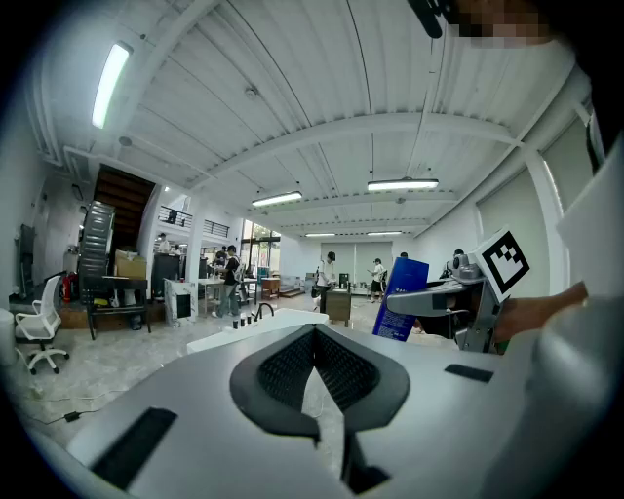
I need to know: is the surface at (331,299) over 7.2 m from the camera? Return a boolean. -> false
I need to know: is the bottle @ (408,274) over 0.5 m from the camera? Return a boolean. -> false
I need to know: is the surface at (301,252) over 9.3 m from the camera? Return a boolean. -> false
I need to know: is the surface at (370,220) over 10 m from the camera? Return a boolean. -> false
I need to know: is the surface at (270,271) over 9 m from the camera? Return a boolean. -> false
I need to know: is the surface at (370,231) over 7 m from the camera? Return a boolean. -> false
